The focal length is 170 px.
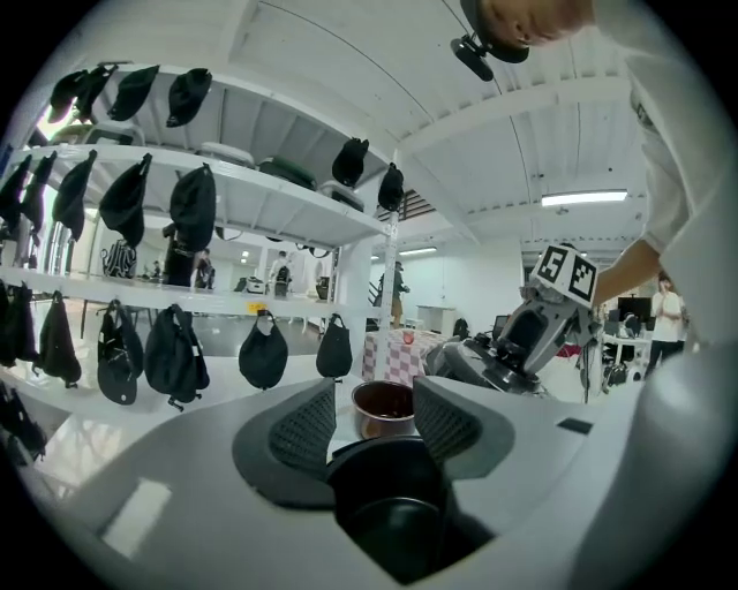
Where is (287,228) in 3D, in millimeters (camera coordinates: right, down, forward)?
(-505, -384, 954)

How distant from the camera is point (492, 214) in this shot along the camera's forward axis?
265.9 centimetres

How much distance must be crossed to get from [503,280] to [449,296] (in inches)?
53.47

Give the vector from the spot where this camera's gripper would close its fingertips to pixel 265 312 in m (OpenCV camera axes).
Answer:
(-0.336, 0.010, 0.380)

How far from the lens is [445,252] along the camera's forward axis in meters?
4.380

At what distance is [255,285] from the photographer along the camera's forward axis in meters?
4.271

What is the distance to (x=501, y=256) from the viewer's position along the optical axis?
3.457 meters

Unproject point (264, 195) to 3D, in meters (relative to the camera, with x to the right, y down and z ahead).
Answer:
(-0.406, -0.370, 0.551)

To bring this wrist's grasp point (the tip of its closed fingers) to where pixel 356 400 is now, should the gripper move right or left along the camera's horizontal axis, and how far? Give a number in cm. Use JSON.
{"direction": "left", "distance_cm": 5.3}

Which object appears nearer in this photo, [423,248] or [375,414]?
[375,414]

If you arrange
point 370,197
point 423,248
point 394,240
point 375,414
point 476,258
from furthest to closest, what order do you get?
point 423,248 → point 476,258 → point 370,197 → point 394,240 → point 375,414

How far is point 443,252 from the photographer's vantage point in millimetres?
4429

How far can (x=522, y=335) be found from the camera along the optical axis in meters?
0.244

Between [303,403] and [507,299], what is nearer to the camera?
[303,403]

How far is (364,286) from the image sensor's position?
1340 millimetres

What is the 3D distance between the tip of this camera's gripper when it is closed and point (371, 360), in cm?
135.4

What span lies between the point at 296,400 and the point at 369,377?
4.825 ft

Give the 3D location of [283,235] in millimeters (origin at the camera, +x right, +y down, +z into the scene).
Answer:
(-581, -374, 1043)

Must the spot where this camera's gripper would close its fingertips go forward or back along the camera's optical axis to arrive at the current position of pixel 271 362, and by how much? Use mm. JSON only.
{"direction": "forward", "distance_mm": 332}

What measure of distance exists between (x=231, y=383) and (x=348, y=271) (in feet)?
3.170

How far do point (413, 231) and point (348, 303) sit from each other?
3.345m

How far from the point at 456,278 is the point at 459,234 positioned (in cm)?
108.8

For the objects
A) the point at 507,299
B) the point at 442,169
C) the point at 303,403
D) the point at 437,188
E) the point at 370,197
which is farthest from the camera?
the point at 507,299

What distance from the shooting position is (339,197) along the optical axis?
2.801 feet

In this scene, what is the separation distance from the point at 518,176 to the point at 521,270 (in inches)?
87.20

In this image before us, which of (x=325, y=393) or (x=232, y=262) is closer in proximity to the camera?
(x=325, y=393)

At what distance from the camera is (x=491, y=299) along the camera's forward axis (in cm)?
354.5
